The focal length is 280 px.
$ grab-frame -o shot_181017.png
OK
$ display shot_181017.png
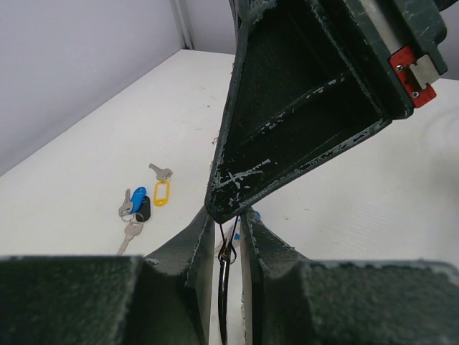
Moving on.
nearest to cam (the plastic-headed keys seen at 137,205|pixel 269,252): pixel 269,252
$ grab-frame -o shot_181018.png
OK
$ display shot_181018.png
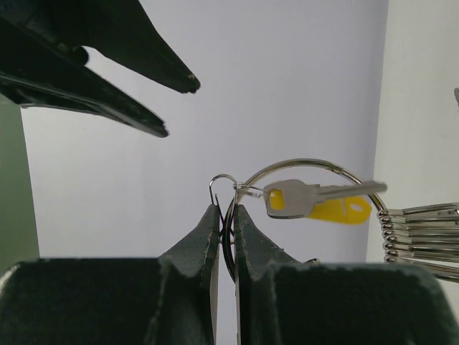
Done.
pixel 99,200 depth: 29.9 inches
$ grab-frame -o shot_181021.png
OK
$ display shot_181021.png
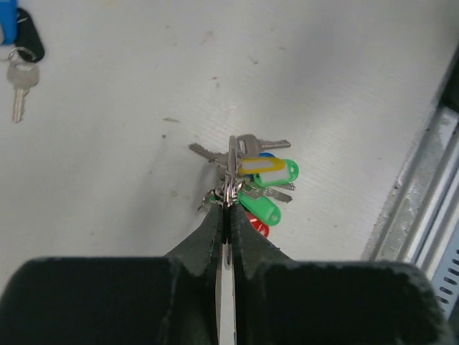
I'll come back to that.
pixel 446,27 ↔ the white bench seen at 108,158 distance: 14.4 inches
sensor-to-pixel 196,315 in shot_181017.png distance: 2.5 inches
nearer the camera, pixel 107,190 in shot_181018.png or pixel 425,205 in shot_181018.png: pixel 425,205 in shot_181018.png
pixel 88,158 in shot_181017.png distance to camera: 20.4 inches
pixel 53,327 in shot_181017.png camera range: 1.2 inches
